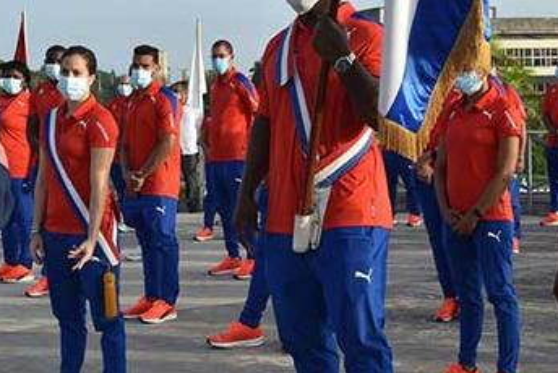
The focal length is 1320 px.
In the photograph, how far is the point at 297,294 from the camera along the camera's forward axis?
17.6 feet

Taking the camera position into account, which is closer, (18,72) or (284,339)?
(284,339)

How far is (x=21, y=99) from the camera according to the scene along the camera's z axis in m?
13.0

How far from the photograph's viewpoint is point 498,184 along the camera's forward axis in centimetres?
734

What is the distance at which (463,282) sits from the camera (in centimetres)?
744

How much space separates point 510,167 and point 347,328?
257cm

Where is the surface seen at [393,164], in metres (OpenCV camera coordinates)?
(1.33, -0.26, 15.39)

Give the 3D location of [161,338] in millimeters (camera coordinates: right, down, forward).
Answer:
(-833, 1073, 9357)

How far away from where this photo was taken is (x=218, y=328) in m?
9.74

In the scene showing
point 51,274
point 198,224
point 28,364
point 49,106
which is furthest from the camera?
point 198,224

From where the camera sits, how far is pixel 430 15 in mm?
4937

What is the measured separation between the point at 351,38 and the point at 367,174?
0.55 meters

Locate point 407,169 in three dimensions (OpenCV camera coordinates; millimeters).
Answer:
(1475, -196, 15127)

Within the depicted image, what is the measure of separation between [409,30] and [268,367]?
3.72 meters

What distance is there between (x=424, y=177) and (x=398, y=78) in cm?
663

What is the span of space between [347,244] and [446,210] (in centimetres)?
252

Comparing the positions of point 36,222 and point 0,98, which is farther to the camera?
point 0,98

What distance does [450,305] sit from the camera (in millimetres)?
9857

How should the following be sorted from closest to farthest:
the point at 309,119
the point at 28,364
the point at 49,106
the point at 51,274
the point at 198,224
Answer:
the point at 309,119
the point at 51,274
the point at 28,364
the point at 49,106
the point at 198,224

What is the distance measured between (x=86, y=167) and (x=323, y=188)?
217 cm

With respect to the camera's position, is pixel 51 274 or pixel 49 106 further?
pixel 49 106

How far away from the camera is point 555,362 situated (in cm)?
824

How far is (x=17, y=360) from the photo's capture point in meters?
8.55
